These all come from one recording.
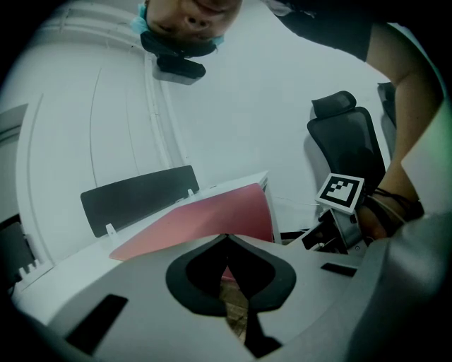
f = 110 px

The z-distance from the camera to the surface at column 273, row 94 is 777 mm.
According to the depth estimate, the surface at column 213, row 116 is 1031 mm from the camera.
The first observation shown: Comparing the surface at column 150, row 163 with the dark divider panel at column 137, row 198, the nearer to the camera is the dark divider panel at column 137, row 198.
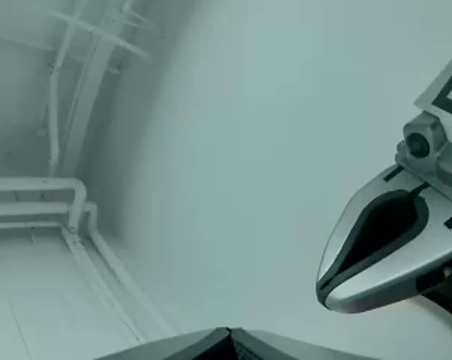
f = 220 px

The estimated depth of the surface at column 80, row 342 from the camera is 924 mm.
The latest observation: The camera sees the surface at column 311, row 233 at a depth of 1115 mm.
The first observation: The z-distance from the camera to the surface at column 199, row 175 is 1247 mm.
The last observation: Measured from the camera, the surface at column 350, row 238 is 122 mm away.
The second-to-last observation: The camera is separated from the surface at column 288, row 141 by 833 mm.
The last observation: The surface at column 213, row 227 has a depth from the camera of 1431 mm.
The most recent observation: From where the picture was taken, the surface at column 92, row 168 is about 2238 mm away.
